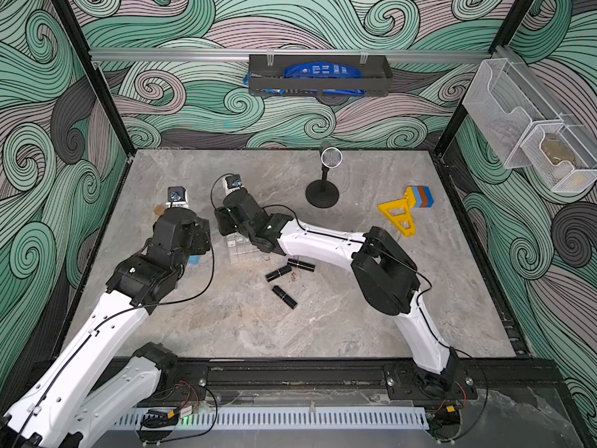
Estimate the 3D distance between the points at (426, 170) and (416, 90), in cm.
29.6
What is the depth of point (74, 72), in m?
0.937
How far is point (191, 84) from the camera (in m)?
1.070
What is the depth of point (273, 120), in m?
1.181
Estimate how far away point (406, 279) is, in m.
0.554
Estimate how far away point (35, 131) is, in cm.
78.2
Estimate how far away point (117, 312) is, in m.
0.466
